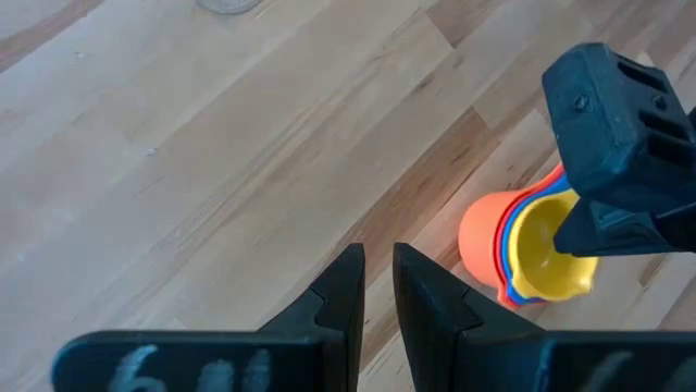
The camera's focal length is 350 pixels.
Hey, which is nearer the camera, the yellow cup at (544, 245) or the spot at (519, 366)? spot at (519, 366)
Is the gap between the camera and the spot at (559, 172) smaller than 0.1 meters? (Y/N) N
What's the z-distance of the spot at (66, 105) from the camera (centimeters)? 22.1
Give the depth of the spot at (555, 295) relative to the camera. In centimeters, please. 24.5
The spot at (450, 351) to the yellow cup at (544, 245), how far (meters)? 0.238
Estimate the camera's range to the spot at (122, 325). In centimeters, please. 23.1
